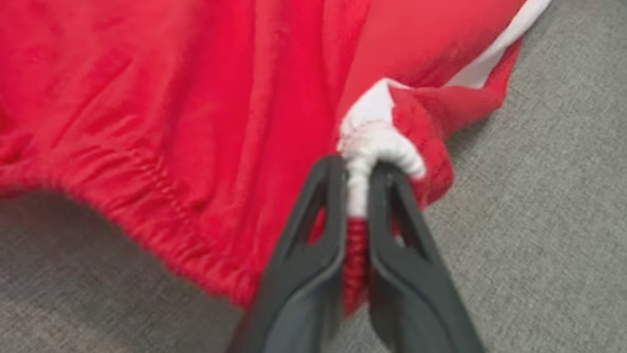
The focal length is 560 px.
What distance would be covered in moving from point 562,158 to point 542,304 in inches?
2.49

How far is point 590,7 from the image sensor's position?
27.8 centimetres

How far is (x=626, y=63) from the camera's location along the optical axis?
0.838 ft

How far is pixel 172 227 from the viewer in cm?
13.6

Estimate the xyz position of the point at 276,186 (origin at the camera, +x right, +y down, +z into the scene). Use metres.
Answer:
(-0.010, 0.002, 0.150)

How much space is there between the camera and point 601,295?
173mm

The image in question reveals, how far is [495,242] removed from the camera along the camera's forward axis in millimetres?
171

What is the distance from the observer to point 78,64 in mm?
159

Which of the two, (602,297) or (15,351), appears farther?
(602,297)

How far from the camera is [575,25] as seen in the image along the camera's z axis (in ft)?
0.86

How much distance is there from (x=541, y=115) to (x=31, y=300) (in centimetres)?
18.0

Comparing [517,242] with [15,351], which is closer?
[15,351]

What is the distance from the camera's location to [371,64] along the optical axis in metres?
0.17

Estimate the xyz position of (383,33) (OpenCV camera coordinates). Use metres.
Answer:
(0.023, -0.046, 0.178)

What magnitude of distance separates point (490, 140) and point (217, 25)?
3.98 inches
